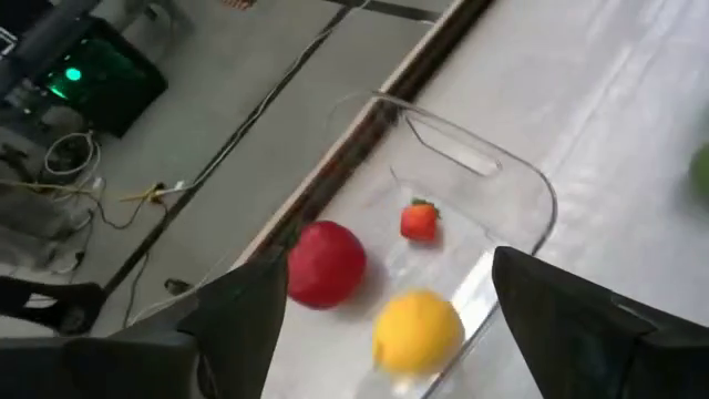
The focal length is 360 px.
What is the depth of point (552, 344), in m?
0.079
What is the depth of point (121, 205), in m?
1.980
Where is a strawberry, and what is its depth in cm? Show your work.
Position in the image: (418, 220)
Endpoints: (419, 244), (421, 199)
Size in pixels = √((421 − 419)² + (244 − 199)²) = 45 px
Real size ≈ 3.9 cm
Depth = focal length × real size ÷ size in pixels = 360 × 3.9 ÷ 45 = 31.2 cm
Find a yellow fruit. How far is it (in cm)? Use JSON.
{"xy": [418, 330], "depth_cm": 24.9}
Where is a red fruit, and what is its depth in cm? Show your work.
Position in the image: (327, 263)
Endpoints: (327, 221), (327, 308)
Size in pixels = 308 − 221 = 87 px
Real size ≈ 7.2 cm
Depth = focal length × real size ÷ size in pixels = 360 × 7.2 ÷ 87 = 29.8 cm
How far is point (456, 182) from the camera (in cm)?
32.5
